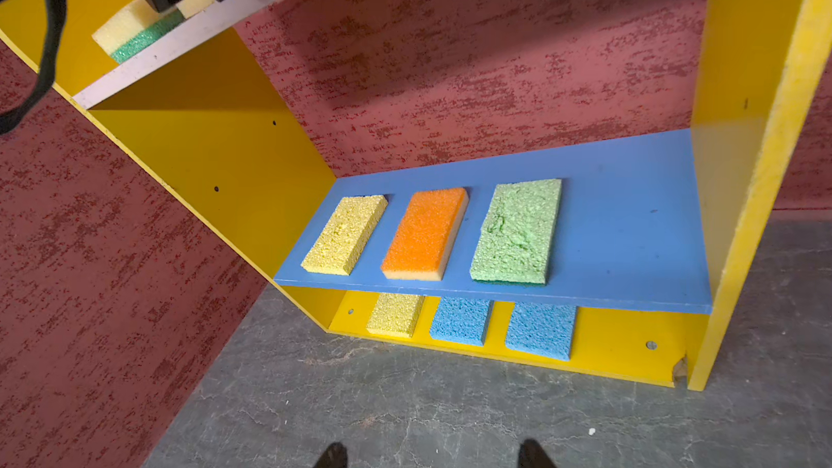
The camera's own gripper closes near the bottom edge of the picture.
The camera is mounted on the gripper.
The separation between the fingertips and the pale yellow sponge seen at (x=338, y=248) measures 0.37 m.
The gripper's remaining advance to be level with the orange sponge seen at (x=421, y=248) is 0.28 m.
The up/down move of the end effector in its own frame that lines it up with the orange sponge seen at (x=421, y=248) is 0.06 m down.
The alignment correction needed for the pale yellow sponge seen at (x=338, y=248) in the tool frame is 0.12 m left and 0.09 m down.
